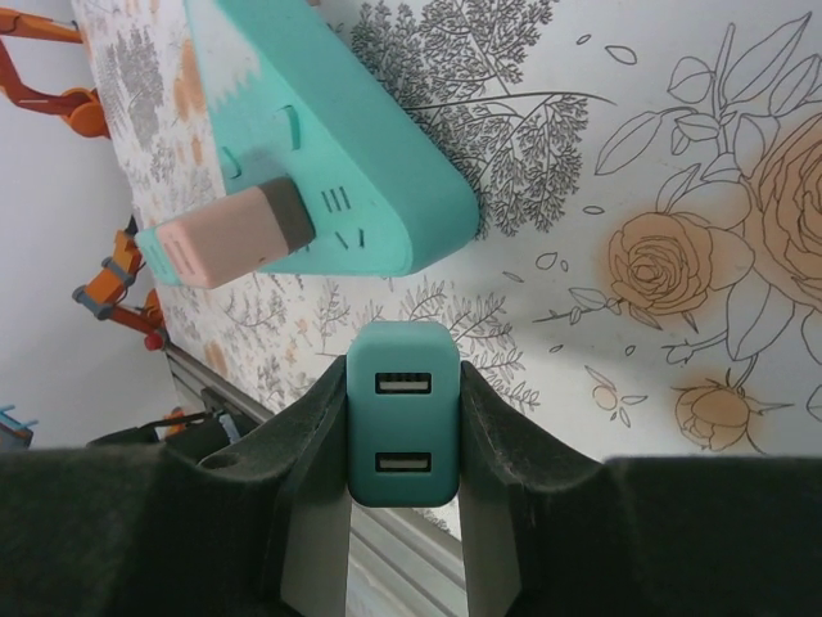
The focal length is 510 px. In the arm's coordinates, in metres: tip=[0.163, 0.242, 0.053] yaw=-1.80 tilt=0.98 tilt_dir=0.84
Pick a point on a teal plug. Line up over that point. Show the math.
Teal plug: at (401, 363)
Where the gripper would land: (507, 329)
Offset right in the image ≈ 0.020 m, ignoring height (the point only appears left of the landing spot because of the viewpoint)
Offset up in the image ≈ 0.020 m, ignoring height (the point only appears below the landing spot because of the viewpoint)
Image right, in the arm's axes = (cos(yaw), sin(yaw)) = (cos(-1.80), sin(-1.80)) = (-0.227, -0.974)
Image up, in the arm's axes = (-sin(yaw), cos(yaw)) = (0.974, -0.227)
Move = offset right * image right + offset up * image up = 0.020 * (-0.227, -0.974) + 0.020 * (0.974, -0.227) = (0.015, -0.024) m
New position = tip + move = (0.163, 0.242) + (0.015, -0.024) = (0.178, 0.218) m
Distance to move = sqrt(0.015^2 + (-0.024)^2) = 0.028 m
Already lined up (within 0.02 m)? 0.028 >= 0.02, so no
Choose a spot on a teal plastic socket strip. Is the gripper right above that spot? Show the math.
Teal plastic socket strip: at (298, 112)
Where the gripper would land: (507, 329)
Offset right in the image ≈ -0.059 m
Offset up in the image ≈ 0.067 m
Image right, in the arm's axes = (cos(yaw), sin(yaw)) = (cos(-1.80), sin(-1.80)) = (-0.227, -0.974)
Image up, in the arm's axes = (-sin(yaw), cos(yaw)) = (0.974, -0.227)
Move = offset right * image right + offset up * image up = -0.059 * (-0.227, -0.974) + 0.067 * (0.974, -0.227) = (0.079, 0.042) m
New position = tip + move = (0.163, 0.242) + (0.079, 0.042) = (0.242, 0.284) m
Distance to move = sqrt(0.079^2 + 0.042^2) = 0.089 m
Lined up (within 0.02 m)? 0.089 >= 0.02, so no
